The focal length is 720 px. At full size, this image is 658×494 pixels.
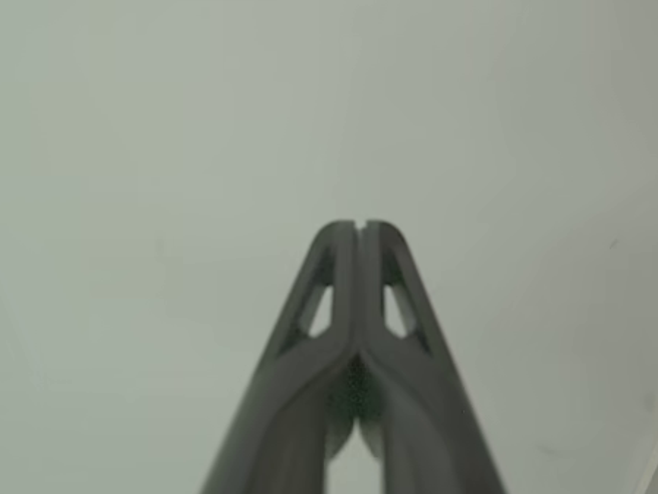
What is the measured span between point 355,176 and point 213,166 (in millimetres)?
121

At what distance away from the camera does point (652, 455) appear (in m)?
0.810

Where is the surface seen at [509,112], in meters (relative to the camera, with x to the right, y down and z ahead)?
(0.147, -0.113, 0.580)

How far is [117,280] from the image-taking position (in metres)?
0.665

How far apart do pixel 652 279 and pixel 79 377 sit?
0.571 meters

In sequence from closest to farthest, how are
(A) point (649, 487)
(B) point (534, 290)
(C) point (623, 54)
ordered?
(C) point (623, 54) < (B) point (534, 290) < (A) point (649, 487)

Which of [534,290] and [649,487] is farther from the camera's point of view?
[649,487]

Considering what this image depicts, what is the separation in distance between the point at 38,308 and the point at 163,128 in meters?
0.228

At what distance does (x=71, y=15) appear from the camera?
53.3 cm

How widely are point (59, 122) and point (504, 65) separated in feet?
1.190

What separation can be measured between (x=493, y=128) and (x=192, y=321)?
0.335m

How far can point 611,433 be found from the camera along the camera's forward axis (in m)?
0.790

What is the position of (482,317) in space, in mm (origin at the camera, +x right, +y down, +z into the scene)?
(147, 68, 697)

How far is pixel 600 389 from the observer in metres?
0.753

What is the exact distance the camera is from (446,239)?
0.647 m

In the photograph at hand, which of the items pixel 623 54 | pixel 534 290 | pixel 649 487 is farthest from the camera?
pixel 649 487

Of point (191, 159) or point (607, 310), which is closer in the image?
point (191, 159)

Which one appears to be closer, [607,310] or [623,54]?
[623,54]

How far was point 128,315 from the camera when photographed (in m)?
0.688

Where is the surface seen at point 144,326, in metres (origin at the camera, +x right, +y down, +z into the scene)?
(-0.179, 0.074, 0.694)

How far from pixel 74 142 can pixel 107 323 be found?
187mm

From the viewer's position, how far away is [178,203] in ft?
2.042

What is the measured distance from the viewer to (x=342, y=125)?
584 mm
